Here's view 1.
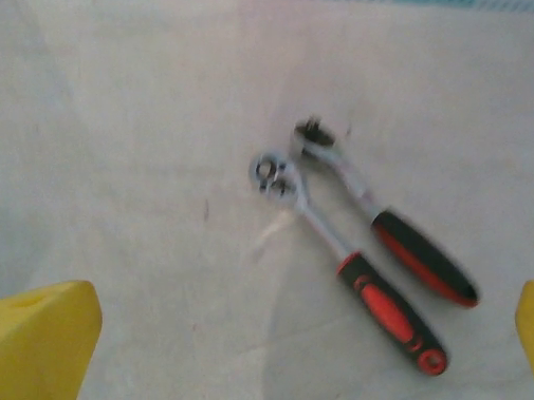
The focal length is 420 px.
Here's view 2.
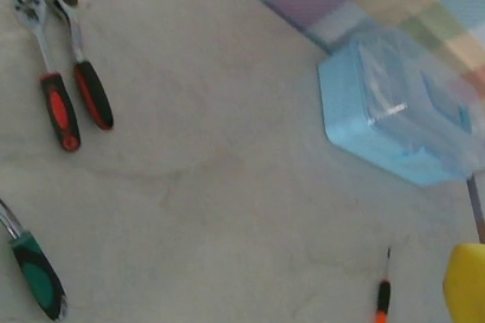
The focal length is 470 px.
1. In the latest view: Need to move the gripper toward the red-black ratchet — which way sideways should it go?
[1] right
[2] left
[2]
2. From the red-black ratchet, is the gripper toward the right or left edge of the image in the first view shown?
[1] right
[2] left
[2]
